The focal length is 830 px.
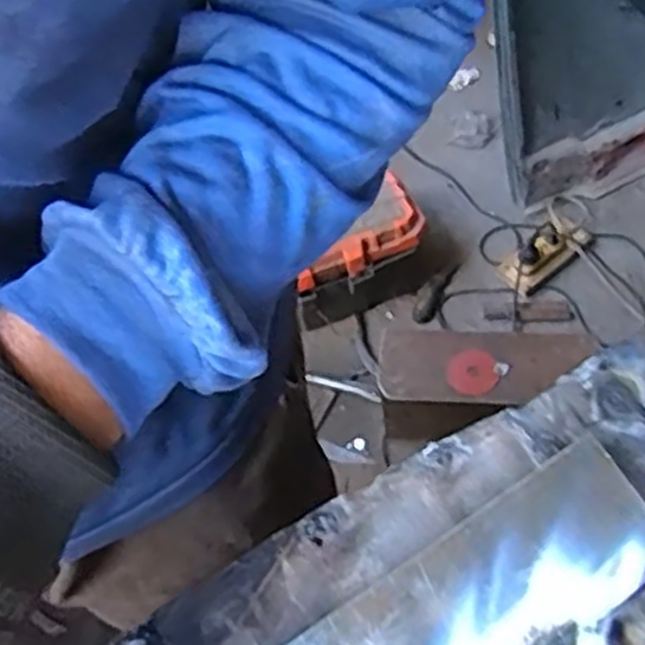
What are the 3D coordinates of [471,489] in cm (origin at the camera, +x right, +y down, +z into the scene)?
(5.9, 6.4, 32.9)

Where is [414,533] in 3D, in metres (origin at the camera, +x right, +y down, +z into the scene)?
(0.035, 0.077, 0.314)

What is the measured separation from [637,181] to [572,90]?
287mm

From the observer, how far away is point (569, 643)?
0.945 feet

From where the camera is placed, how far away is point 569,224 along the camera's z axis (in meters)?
1.643

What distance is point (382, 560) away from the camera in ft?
1.011

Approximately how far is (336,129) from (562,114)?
1459mm

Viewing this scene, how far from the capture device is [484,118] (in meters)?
1.807

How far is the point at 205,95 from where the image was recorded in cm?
29.9

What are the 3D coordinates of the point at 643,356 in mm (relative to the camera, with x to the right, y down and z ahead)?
(149, 15, 376)

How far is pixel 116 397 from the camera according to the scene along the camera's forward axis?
0.884 feet

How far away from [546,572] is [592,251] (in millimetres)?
1419

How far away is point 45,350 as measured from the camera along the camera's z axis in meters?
0.253

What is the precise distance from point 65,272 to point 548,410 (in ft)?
0.669

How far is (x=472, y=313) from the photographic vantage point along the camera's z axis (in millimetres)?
1574

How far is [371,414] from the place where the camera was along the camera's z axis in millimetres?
1460
